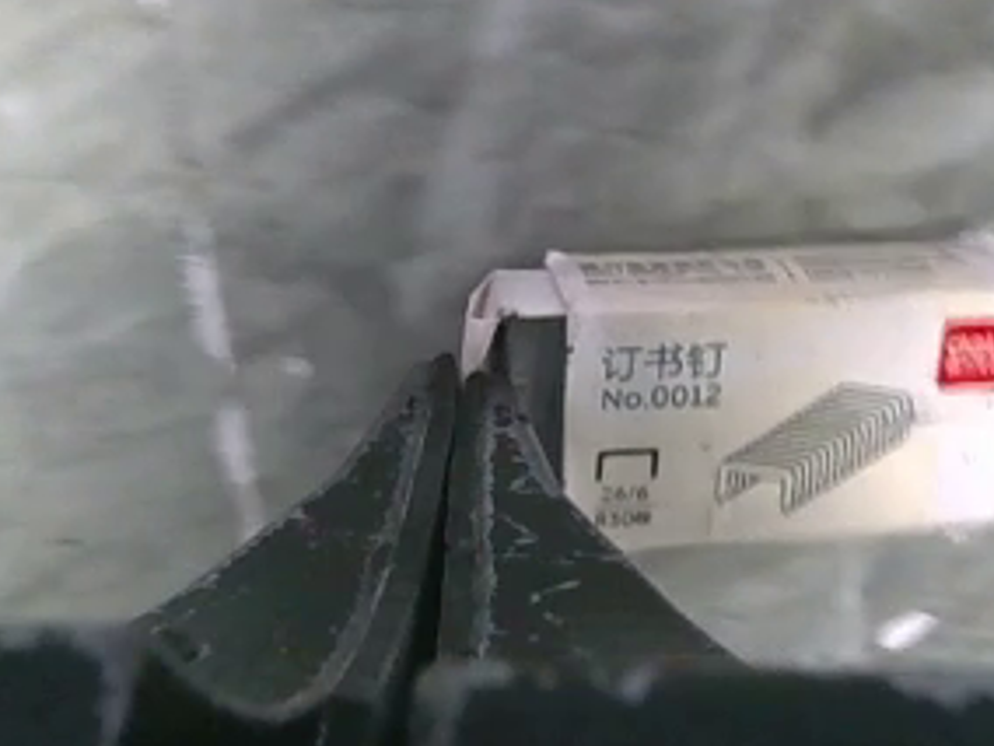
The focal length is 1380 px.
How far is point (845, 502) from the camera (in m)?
0.155
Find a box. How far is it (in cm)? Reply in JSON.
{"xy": [785, 394], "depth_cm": 14.9}
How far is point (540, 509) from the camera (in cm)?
10.2
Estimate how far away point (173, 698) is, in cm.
3.9
